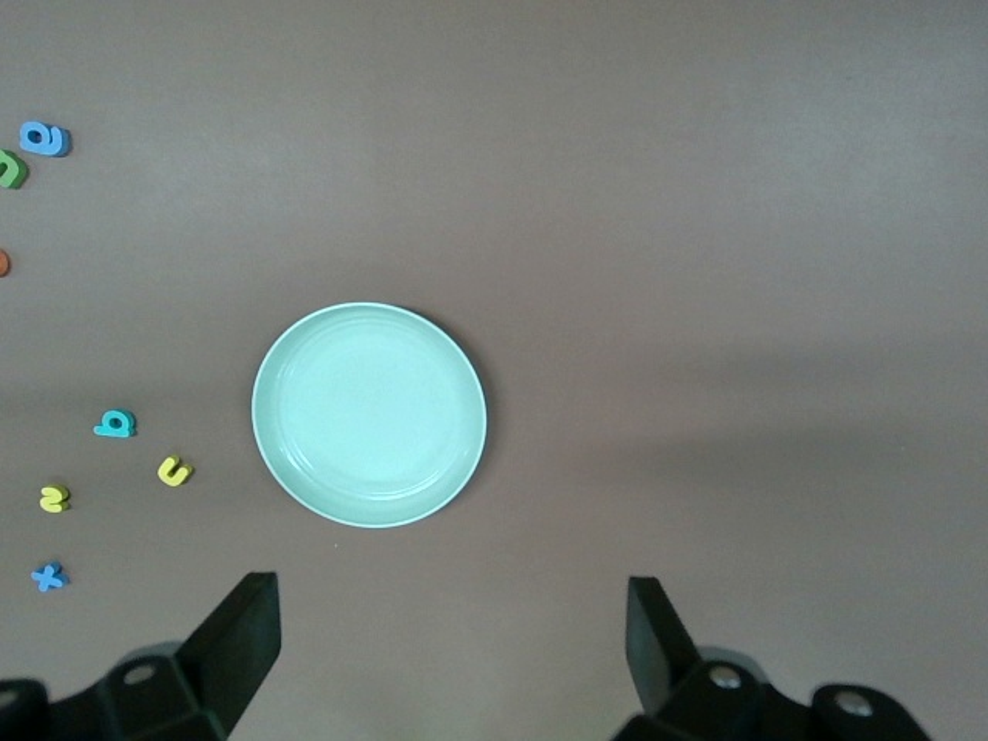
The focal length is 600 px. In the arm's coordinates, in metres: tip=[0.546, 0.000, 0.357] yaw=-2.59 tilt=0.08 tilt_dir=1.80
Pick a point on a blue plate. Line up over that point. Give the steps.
Blue plate: pixel (368, 409)
Going straight down, the gripper lands at: (492, 362)
Gap right in the image ≈ -0.109 m
Gap up in the image ≈ -0.041 m
Image right, in the arm's axes = (cos(yaw), sin(yaw)) = (cos(-2.59), sin(-2.59)) = (-0.852, -0.524)
Image up, in the arm's axes = (-sin(yaw), cos(yaw)) = (0.524, -0.852)
Move = gap right × image right + gap up × image up = -0.109 × (-0.852, -0.524) + (-0.041) × (0.524, -0.852) = (0.071, 0.092) m
Target = tip + move = (0.546, 0.000) + (0.071, 0.092) = (0.617, 0.092) m
Distance to move = √(0.071² + 0.092²) = 0.116 m
Lined up before moving (within 0.02 m)? 0.116 ≥ 0.02, so no
